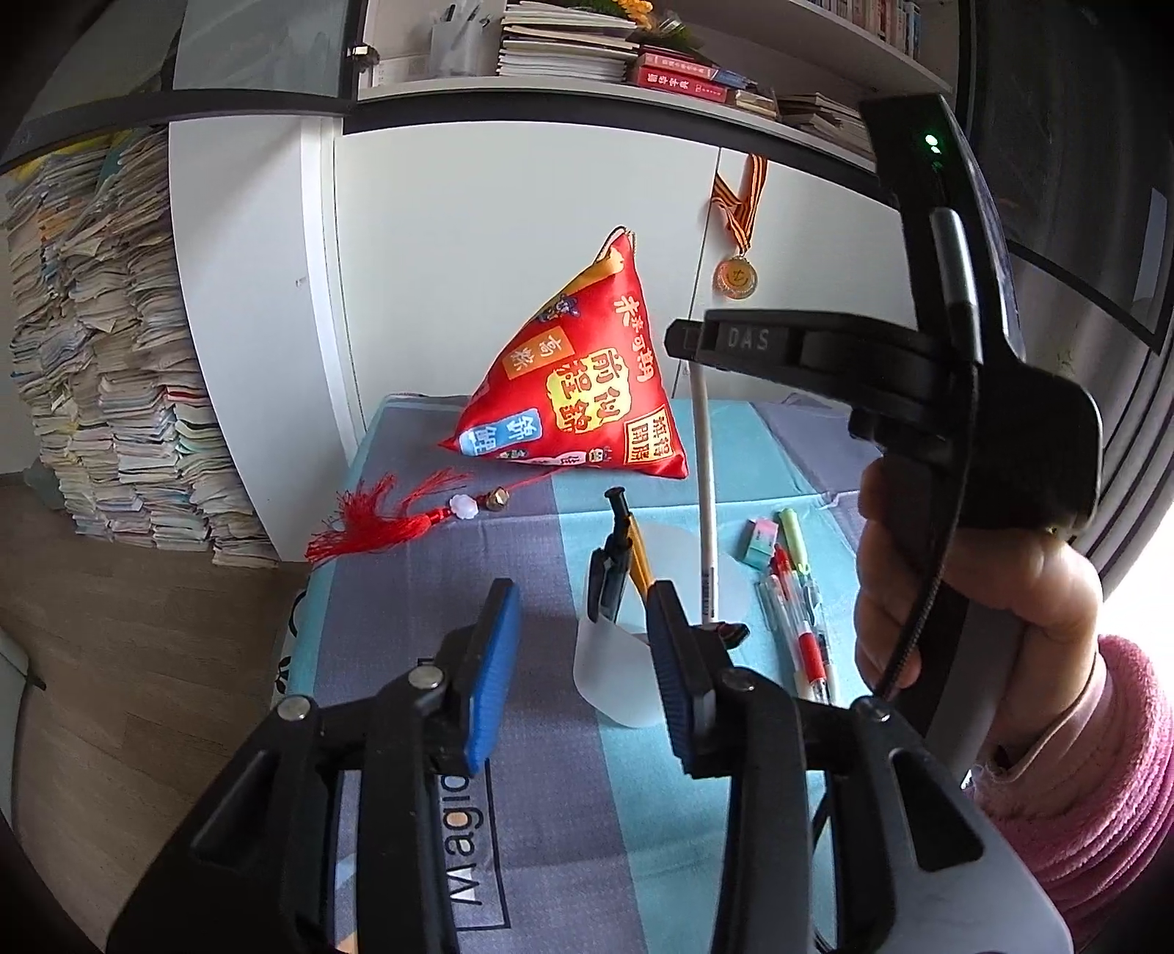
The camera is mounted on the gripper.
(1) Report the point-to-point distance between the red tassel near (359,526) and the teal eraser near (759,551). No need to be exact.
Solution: 303 mm
